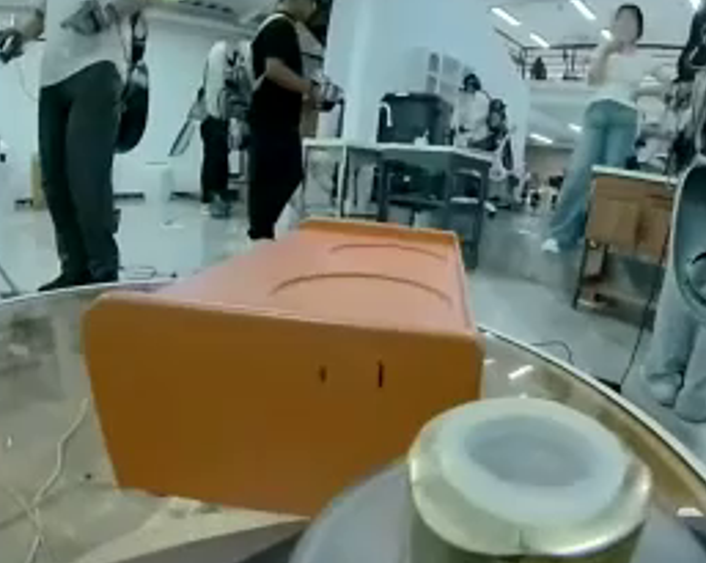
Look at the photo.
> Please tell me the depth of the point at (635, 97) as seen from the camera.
It's roughly 6.7 feet from the lens.
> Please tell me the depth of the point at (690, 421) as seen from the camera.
The camera is 3.1 feet from the point at (690, 421).
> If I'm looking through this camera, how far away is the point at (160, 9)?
17.7 feet, roughly.
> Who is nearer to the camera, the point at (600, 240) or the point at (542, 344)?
The point at (542, 344) is nearer the lens.
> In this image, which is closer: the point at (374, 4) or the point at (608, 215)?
Going with the point at (608, 215).
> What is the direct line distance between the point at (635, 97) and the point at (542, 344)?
5.8 feet
